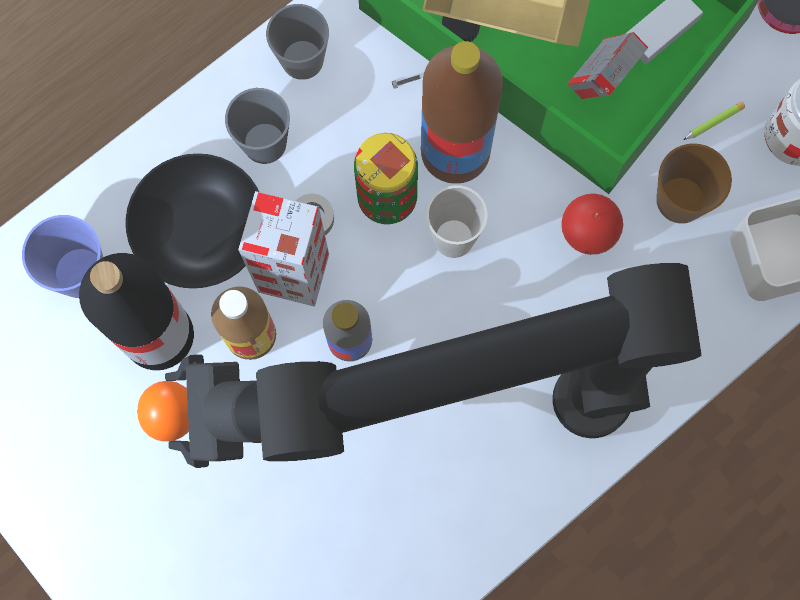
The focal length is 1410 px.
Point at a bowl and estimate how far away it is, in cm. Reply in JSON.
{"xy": [191, 219], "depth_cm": 175.2}
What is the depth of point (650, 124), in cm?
165.4
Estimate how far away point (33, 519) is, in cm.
167.7
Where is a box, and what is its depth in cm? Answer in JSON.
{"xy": [285, 248], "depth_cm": 152.8}
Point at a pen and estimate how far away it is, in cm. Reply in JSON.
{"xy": [715, 120], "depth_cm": 177.0}
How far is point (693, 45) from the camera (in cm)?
180.0
